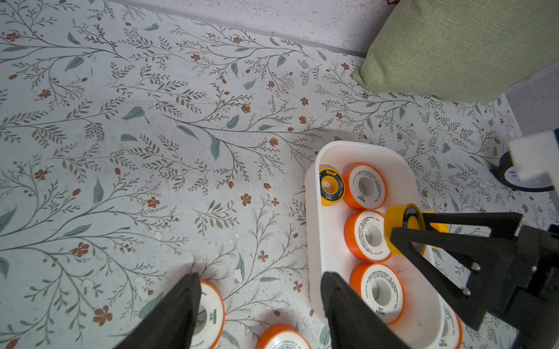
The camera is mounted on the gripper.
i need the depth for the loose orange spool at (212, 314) 22.3 centimetres.
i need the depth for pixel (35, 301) 21.0 centimetres.
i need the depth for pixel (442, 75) 35.6 centimetres.
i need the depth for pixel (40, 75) 27.9 centimetres.
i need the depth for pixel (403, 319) 26.3 centimetres.
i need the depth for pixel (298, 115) 35.5 centimetres.
